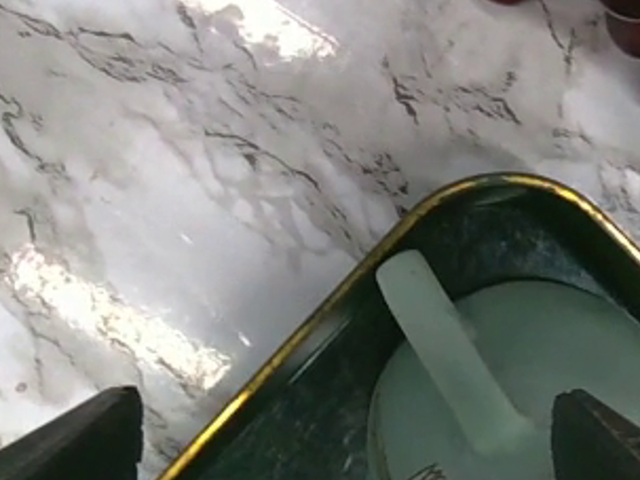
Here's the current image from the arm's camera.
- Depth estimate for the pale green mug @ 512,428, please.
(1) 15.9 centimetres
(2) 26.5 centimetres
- (1)
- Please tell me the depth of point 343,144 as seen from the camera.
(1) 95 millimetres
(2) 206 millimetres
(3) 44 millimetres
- (2)
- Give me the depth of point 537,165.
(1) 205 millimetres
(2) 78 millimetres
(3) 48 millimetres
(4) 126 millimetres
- (1)
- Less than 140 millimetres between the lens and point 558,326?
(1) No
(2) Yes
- (1)
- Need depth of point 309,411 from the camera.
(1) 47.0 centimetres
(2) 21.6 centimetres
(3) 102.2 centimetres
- (2)
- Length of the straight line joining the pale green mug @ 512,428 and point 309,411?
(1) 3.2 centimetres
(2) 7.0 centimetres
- (2)
